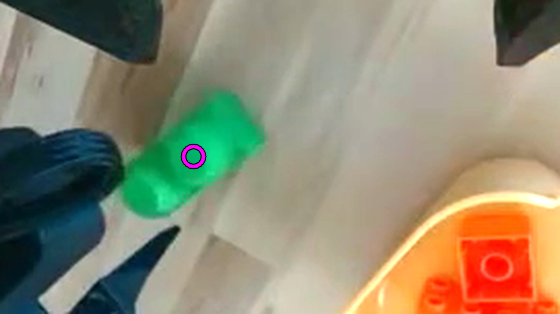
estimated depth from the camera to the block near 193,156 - 30 cm
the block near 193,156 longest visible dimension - 7 cm
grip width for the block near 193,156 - 3 cm
